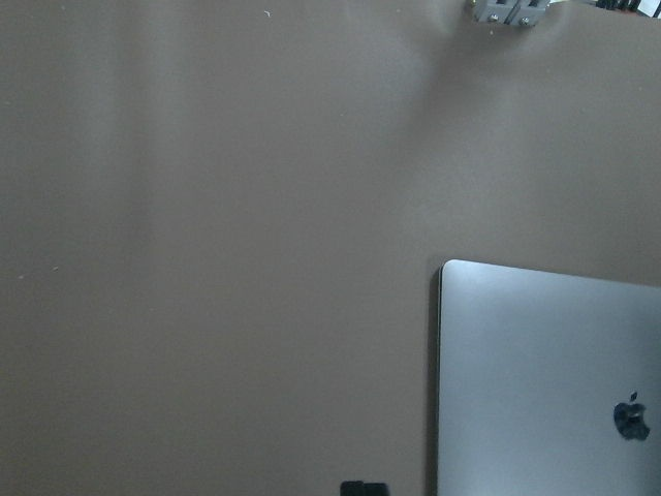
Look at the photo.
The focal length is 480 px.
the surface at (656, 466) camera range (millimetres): 365
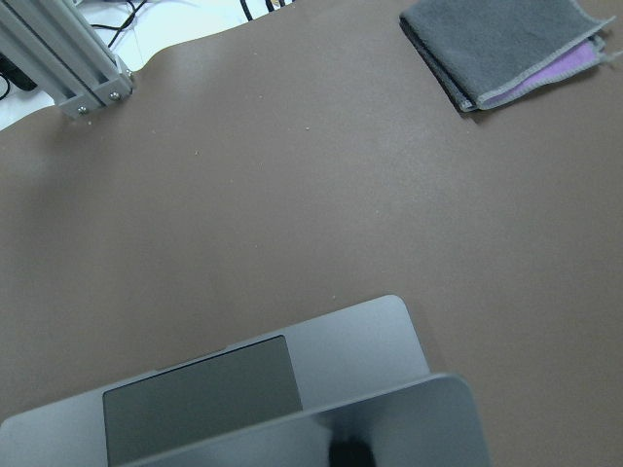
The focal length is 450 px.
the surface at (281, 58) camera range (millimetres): 411
